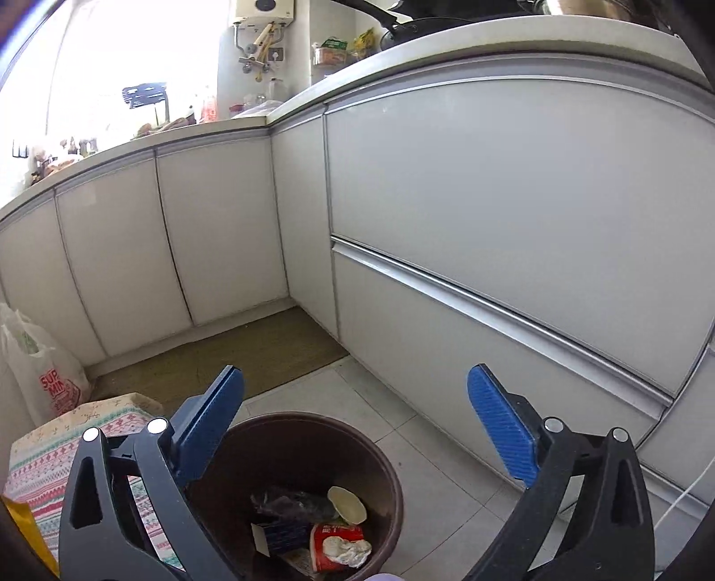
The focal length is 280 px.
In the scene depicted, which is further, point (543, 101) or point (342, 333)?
point (342, 333)

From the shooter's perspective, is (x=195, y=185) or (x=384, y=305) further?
(x=195, y=185)

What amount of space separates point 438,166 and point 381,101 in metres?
0.17

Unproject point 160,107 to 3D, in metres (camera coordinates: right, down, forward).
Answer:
(-0.897, -0.838, 0.795)

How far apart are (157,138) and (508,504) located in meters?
1.35

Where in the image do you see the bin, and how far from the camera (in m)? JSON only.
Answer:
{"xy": [313, 447], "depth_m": 0.363}

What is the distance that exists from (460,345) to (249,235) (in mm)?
803

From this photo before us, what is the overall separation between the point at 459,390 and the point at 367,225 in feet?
1.19

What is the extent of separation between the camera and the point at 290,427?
348 millimetres

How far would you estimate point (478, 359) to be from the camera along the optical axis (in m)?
0.40

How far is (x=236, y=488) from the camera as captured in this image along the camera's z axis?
309mm

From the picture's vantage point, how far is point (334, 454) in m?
0.36

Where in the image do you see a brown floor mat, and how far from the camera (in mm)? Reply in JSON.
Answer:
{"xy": [233, 353], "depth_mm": 907}

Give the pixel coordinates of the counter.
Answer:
[277,107]

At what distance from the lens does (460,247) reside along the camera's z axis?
0.37m

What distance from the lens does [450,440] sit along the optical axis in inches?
22.77

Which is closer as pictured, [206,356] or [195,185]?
[195,185]

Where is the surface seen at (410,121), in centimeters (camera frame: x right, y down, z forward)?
(8.1, -26.3, 36.2)

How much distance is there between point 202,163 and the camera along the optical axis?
72.9 cm

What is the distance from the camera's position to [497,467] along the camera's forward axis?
40.1cm
